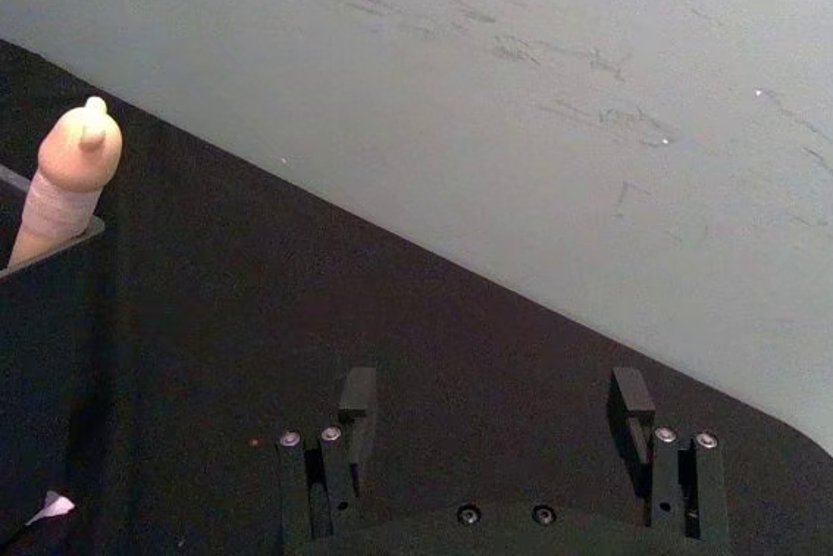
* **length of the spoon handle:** 2 inches
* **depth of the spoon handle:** 6 inches
